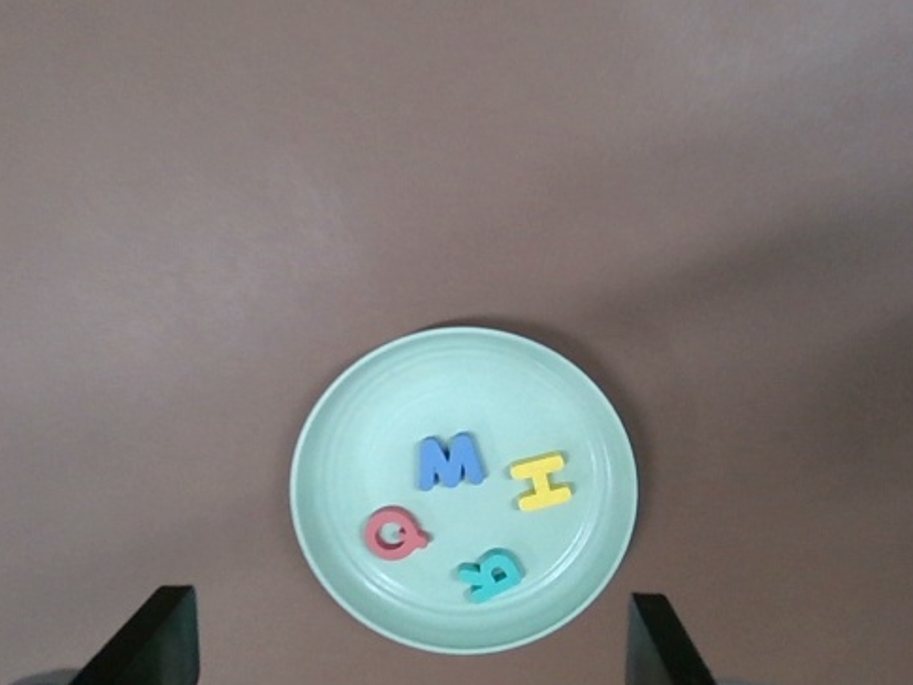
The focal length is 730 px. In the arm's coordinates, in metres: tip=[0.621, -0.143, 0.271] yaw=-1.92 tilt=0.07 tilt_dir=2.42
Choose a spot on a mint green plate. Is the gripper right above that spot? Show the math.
Mint green plate: pixel (486, 382)
Where the gripper would land: (456, 388)
Error right in the picture: about 0.018 m
Error up in the picture: about 0.003 m
Picture right, in the arm's axes = (cos(yaw), sin(yaw)) = (cos(-1.92), sin(-1.92)) = (-0.342, -0.940)
Picture up, in the arm's axes = (-sin(yaw), cos(yaw)) = (0.940, -0.342)
Move = error right * picture right + error up * picture up = 0.018 * (-0.342, -0.940) + 0.003 * (0.940, -0.342) = (-0.003, -0.018) m
New position = tip + move = (0.621, -0.143) + (-0.003, -0.018) = (0.618, -0.161) m
Distance to move = sqrt((-0.003)^2 + (-0.018)^2) = 0.018 m
Lined up (within 0.02 m)? 0.018 < 0.02, so yes
